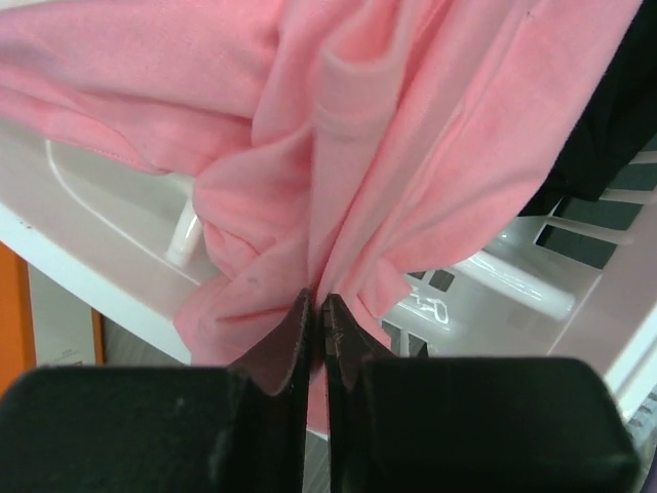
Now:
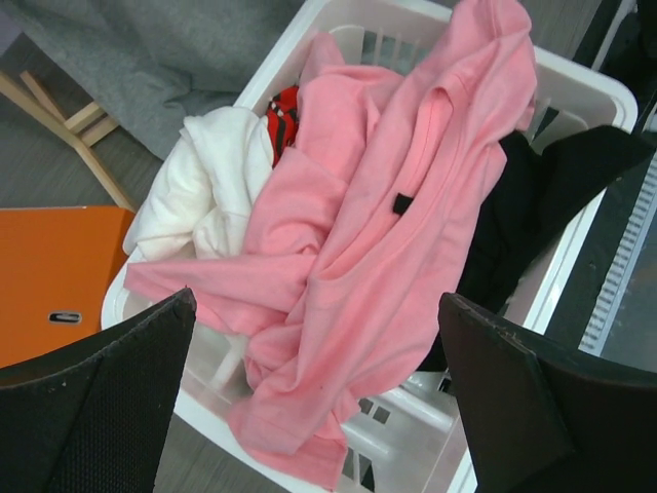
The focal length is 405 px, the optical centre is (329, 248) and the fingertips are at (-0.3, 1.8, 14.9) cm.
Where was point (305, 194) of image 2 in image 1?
out of view
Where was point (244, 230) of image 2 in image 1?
out of view
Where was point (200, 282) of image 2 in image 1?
[51, 65]
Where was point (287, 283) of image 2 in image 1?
[231, 41]
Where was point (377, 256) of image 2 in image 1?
out of view
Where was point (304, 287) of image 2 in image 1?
[274, 49]
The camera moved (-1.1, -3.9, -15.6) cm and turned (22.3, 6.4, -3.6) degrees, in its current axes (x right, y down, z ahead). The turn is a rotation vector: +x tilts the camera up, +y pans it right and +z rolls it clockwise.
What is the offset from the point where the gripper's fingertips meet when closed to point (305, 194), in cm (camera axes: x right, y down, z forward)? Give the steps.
Match in image 1: out of view, so can't triangulate
Depth: about 31.3 cm
Right of the camera = (x - centre x) * depth / focal length = (305 - 329) * 31.3 / 405 = -1.9 cm
Down from the camera = (y - centre y) * depth / focal length = (194 - 248) * 31.3 / 405 = -4.2 cm
From the fingertips = (right, down, depth) - fingertips = (-1.9, -4.2, 31.3) - (-0.3, 1.8, 14.9) = (-1.6, -6.0, 16.4) cm
Between the fingers? no
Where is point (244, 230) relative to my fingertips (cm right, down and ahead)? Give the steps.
Match in image 1: out of view, so can't triangulate
Depth: about 30.5 cm
Right of the camera = (x - centre x) * depth / focal length = (244 - 329) * 30.5 / 405 = -6.4 cm
Down from the camera = (y - centre y) * depth / focal length = (230 - 248) * 30.5 / 405 = -1.4 cm
From the fingertips = (right, down, depth) - fingertips = (-6.4, -1.4, 30.5) - (-0.3, 1.8, 14.9) = (-6.1, -3.2, 15.6) cm
Between the fingers? no
